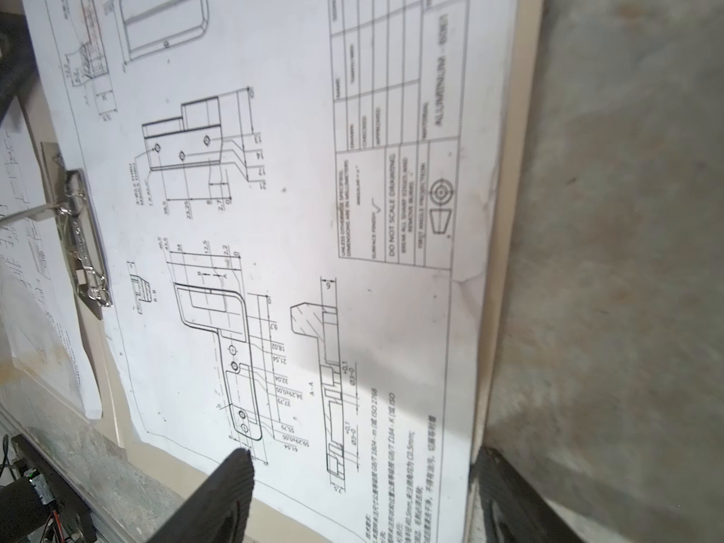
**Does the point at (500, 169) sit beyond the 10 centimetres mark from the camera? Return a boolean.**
False

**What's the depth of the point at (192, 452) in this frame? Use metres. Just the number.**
0.184

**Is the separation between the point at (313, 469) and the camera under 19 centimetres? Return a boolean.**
True

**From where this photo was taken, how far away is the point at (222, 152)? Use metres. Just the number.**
0.120

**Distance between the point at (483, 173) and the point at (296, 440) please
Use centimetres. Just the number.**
12.8

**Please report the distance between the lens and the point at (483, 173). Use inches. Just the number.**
3.1

